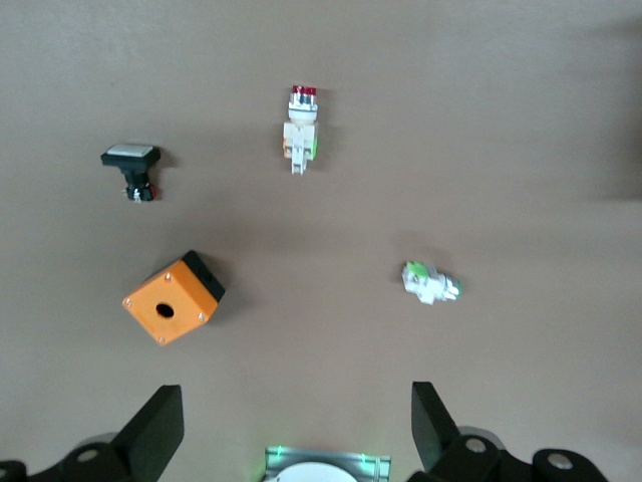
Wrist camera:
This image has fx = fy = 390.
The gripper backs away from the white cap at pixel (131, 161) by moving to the right.
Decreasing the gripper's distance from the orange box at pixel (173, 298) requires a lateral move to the left.
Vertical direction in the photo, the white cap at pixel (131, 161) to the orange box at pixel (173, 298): down.
